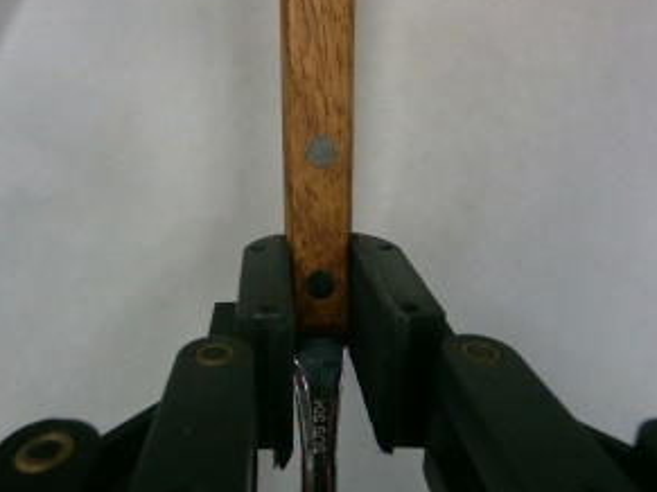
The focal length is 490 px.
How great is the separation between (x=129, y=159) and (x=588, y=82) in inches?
4.91

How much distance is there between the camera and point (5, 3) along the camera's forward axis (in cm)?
12.2

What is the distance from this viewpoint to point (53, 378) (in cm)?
11.6

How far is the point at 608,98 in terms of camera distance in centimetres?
14.0

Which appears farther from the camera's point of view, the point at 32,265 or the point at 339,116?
the point at 32,265

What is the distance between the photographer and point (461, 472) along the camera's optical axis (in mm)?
64

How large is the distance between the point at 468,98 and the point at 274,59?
5.3 centimetres

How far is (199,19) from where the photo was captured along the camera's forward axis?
12.8cm

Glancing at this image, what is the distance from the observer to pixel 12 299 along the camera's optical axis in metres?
0.12

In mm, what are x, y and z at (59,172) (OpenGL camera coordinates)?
(-70, 19, -120)

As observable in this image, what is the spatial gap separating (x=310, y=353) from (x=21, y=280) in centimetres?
8.0

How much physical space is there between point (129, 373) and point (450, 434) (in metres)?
0.08

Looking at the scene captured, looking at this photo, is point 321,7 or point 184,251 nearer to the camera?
point 321,7

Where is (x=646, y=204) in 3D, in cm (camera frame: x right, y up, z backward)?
(8.4, 1.1, -13.9)

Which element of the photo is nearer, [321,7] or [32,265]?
[321,7]

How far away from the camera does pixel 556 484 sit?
0.159 feet

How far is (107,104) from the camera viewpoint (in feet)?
0.40

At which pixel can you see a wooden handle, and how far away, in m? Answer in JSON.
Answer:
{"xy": [317, 107], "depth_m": 0.084}
